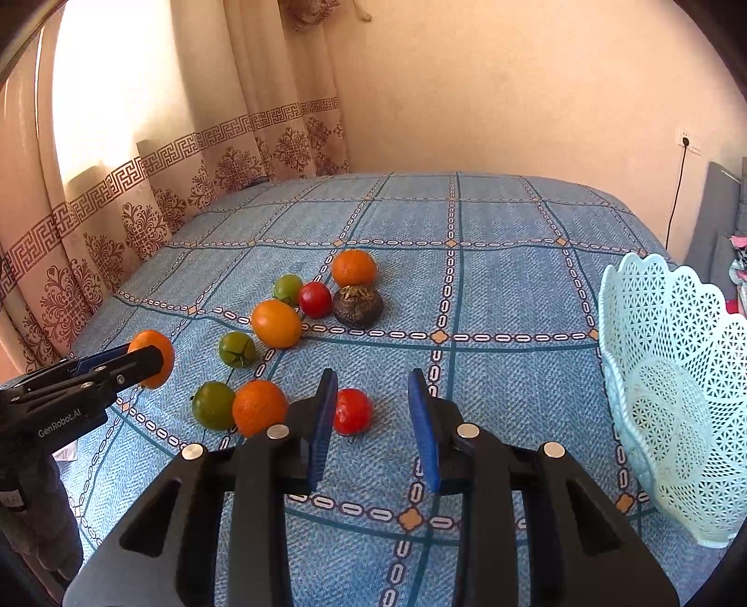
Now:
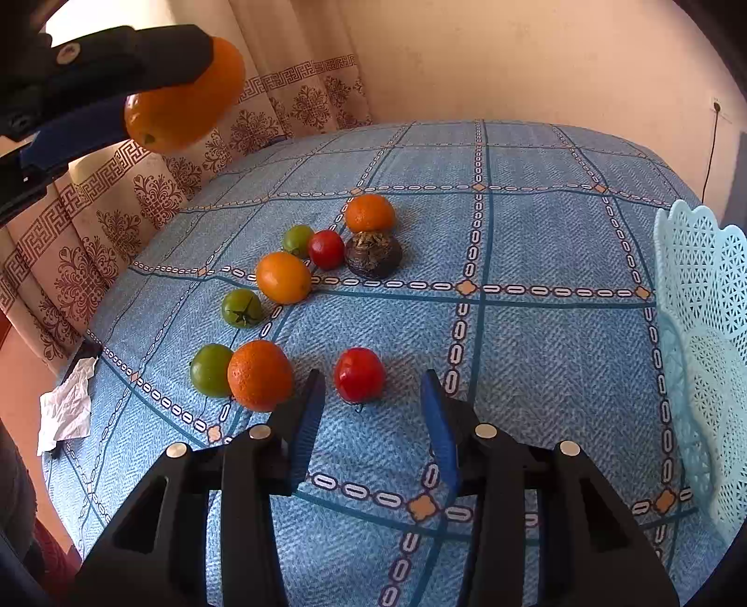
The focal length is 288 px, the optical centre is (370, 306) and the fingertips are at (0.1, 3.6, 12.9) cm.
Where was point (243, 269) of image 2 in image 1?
[235, 311]
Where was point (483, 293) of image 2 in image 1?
[454, 342]
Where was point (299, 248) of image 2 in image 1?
[290, 297]
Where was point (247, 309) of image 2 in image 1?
[243, 351]
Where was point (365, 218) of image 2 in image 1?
[350, 272]
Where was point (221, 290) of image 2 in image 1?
[213, 330]
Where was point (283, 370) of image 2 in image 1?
[282, 406]
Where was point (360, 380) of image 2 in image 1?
[353, 415]
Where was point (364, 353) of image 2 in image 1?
[354, 392]
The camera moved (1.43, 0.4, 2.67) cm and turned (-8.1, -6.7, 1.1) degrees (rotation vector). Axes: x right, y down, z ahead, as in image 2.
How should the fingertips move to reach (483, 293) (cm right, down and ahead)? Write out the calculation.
Match in image 1: (454, 342)
Lens distortion: small
With the camera's turn undone = (454, 342) rotated by (8.1, 6.7, -1.1) degrees = (492, 300)
Disparity in x = 492 - 483 = 9 px, too small to triangulate
Estimated depth ~ 16.7 cm
Right of the camera ~ 7.0 cm
Down from the camera ~ -0.8 cm
From the fingertips = (right, down, depth) - fingertips = (7.0, -0.8, 16.7) - (0.1, 3.6, 12.9) = (6.9, -4.4, 3.8) cm
Between the fingers? no
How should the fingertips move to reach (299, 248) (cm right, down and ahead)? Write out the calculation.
Match in image 1: (290, 297)
Lens distortion: small
With the camera's turn undone = (290, 297) rotated by (8.1, 6.7, -1.1) degrees = (324, 258)
Disparity in x = 324 - 299 = 25 px
Pixels from centre = 324 - 370 = -46 px
Depth = (focal length * move right - pixels from centre * move ahead) / disparity = (288 * 1.43 - (-46) * 2.67) / 25 = (411.84 - (-122.82)) / 25 = 534.66 / 25 = 21.4 cm
Right of the camera ~ -5.4 cm
Down from the camera ~ -4.5 cm
From the fingertips = (right, down, depth) - fingertips = (-5.4, -4.5, 21.4) - (0.1, 3.6, 12.9) = (-5.5, -8.1, 8.5) cm
Between the fingers? no
